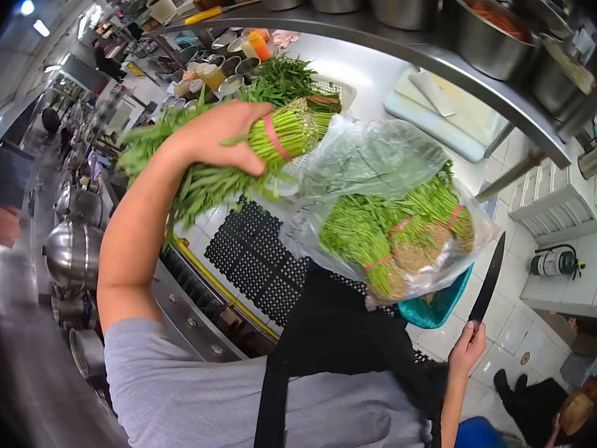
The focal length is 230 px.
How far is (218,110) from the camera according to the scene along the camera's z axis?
26.3cm

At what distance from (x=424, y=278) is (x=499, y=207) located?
4.429 ft

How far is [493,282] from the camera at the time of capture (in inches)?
12.18

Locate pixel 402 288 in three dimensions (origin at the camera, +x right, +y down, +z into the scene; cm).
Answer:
(25.1, 15.7, 49.9)

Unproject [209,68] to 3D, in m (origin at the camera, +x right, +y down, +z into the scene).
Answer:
(-0.391, -0.673, 0.776)

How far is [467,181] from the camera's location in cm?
54.7

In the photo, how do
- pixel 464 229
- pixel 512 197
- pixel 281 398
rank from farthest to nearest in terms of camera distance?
pixel 512 197 → pixel 464 229 → pixel 281 398

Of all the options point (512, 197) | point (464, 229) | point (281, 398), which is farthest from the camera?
point (512, 197)

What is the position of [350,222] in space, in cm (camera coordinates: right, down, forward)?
(13.4, -0.3, 58.7)

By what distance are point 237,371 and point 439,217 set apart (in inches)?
22.91

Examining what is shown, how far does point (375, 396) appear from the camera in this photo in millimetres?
227

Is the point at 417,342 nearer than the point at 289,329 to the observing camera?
No

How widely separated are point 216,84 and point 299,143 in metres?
0.818

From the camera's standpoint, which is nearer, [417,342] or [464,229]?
[464,229]

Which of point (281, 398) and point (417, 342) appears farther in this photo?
point (417, 342)

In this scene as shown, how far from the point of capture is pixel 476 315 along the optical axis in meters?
0.361

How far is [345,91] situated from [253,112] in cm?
51.5

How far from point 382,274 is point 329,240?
159 mm

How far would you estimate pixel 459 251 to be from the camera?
1.673 feet

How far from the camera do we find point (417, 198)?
1.832 ft

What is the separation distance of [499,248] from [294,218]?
443mm

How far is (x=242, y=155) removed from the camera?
0.938 feet

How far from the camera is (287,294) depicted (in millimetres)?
1531
